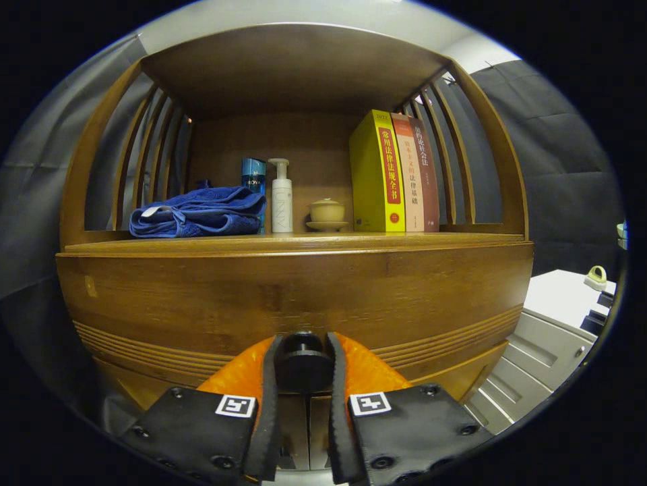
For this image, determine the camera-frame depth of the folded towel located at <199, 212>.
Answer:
0.23 metres from the camera.
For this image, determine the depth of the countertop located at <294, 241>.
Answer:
0.14 metres from the camera.
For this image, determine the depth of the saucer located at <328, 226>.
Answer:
0.46 metres from the camera.
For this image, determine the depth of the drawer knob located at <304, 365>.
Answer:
0.11 metres from the camera.
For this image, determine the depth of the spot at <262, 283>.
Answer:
0.14 metres from the camera.
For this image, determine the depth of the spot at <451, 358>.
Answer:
0.17 metres from the camera.
